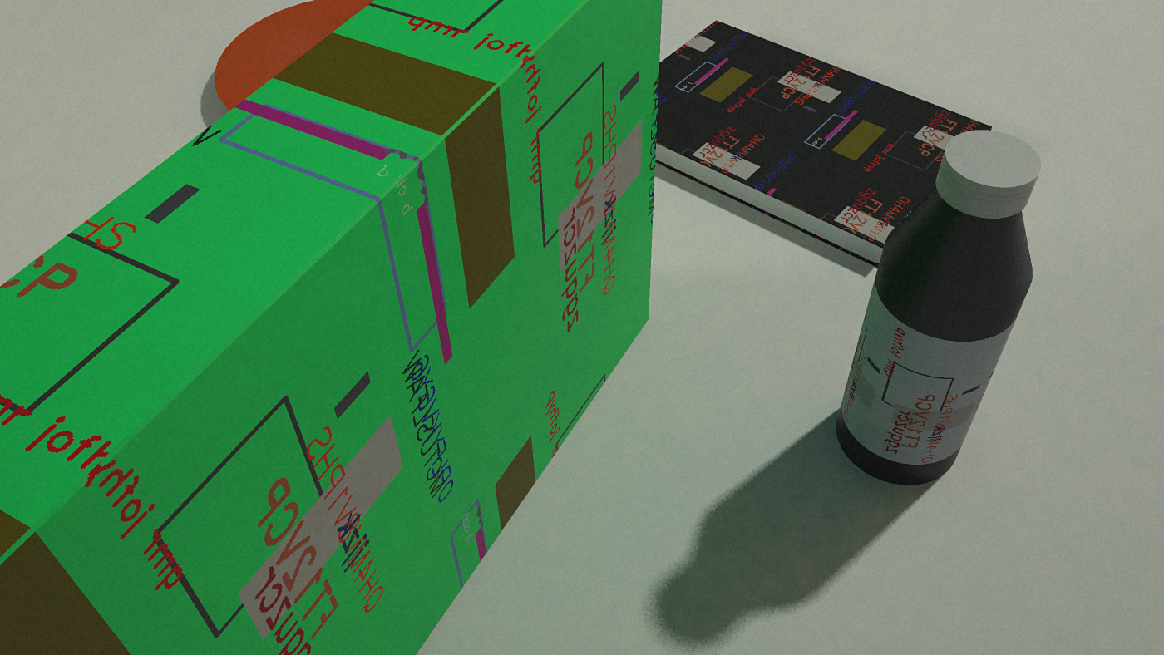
Identify whichever of the bottle near (940, 312) and the book near (800, 137) lies farther from the camera.
Answer: The book.
Any idea how far the book near (800, 137) is from the bottle near (940, 312)? I need it in centimeters.
Answer: 23.4 cm.
How far does the camera sit from the surface at (39, 392)? I need it in centimeters.
Answer: 21.2 cm.
